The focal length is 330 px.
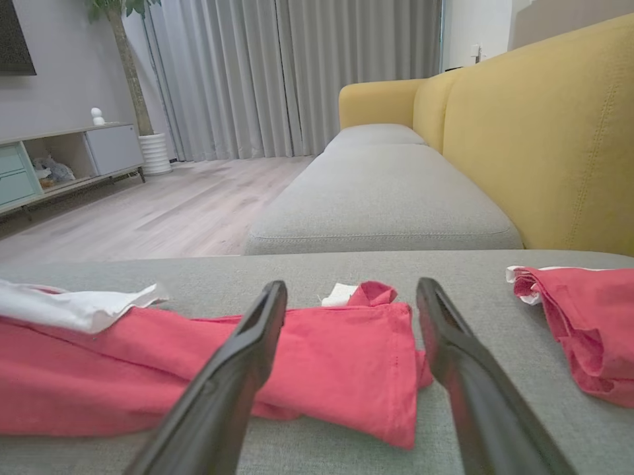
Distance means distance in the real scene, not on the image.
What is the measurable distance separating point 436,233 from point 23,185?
2369 mm

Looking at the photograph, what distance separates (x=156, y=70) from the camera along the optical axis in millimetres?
3637

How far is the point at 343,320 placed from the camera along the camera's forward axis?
0.24 meters

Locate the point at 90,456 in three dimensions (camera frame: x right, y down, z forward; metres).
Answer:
(-0.137, 0.132, 0.192)

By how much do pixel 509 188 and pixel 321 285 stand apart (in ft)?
1.83

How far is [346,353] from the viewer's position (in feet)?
0.70

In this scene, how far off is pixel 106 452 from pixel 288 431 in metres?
0.11

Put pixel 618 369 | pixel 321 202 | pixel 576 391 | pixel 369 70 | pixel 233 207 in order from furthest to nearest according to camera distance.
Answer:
pixel 369 70
pixel 233 207
pixel 321 202
pixel 576 391
pixel 618 369

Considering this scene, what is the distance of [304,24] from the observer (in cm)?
323.0

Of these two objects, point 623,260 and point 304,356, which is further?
point 623,260

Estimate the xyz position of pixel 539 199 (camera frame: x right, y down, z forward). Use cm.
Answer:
(40.1, -7.0, 55.4)

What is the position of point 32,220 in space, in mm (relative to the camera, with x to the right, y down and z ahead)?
(-1790, -107, 2170)

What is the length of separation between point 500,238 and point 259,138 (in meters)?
3.47

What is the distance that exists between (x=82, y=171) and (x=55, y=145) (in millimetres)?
241

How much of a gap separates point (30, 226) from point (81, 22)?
179.8cm

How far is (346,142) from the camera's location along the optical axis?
1.68 meters

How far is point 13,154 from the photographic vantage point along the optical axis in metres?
1.92

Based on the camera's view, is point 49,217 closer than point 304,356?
No

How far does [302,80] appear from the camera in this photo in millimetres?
3415

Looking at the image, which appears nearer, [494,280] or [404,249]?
[494,280]

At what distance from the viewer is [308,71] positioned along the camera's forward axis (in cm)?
337.7

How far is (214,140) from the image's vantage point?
381.7 cm

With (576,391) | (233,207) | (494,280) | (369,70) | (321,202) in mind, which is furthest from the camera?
(369,70)
